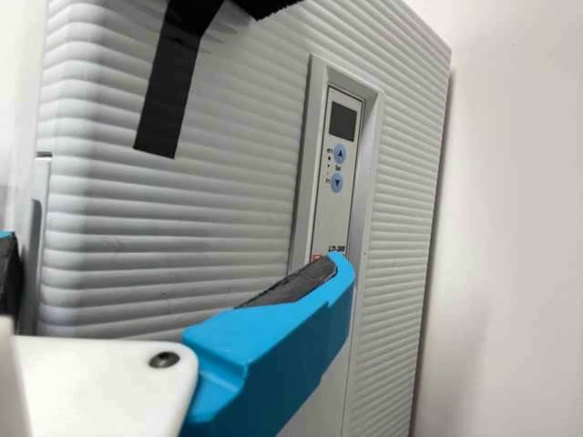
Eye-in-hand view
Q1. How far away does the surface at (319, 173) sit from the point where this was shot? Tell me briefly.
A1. Maybe 18.2 centimeters.

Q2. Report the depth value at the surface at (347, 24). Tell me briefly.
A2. Somewhere near 18.3 centimeters.

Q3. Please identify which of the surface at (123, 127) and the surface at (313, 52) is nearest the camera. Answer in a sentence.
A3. The surface at (123, 127) is nearer.

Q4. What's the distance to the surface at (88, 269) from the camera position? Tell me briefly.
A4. Roughly 12.5 centimeters from the viewpoint.

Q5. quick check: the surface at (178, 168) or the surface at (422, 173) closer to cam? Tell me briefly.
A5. The surface at (178, 168).

